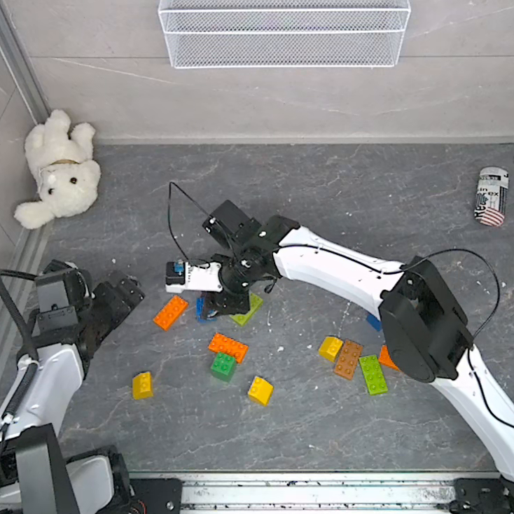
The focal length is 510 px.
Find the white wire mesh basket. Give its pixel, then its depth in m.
(360, 27), 0.955 m
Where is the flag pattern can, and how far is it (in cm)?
(492, 181), 111.2 cm
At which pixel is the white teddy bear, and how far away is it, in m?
(59, 155), 1.093 m
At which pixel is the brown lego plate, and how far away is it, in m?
(351, 353), 0.894 m
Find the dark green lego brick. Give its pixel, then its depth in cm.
(223, 366), 85.0 cm
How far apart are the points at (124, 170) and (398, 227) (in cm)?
63.1
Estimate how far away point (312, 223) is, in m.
1.081
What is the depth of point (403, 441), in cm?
81.3
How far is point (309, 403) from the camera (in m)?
0.850
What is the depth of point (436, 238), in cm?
106.1
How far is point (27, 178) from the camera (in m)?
1.128
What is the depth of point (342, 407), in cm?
84.7
